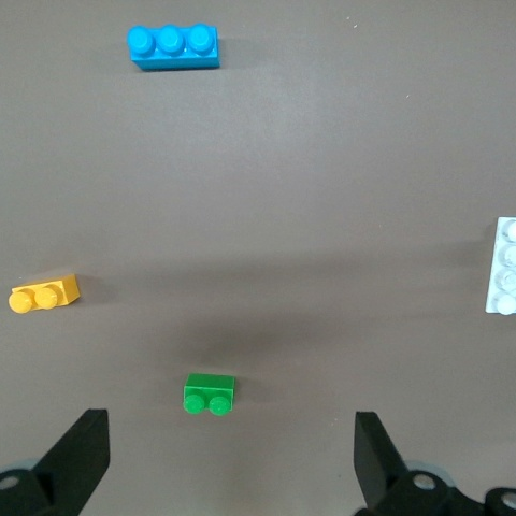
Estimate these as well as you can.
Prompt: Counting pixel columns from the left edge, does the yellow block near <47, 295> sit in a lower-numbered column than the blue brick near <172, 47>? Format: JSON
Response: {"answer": "yes"}

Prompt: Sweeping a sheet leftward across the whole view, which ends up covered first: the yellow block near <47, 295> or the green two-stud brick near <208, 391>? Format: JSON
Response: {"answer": "the green two-stud brick"}

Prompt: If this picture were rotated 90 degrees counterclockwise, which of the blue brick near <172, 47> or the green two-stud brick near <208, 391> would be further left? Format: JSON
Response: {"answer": "the blue brick"}

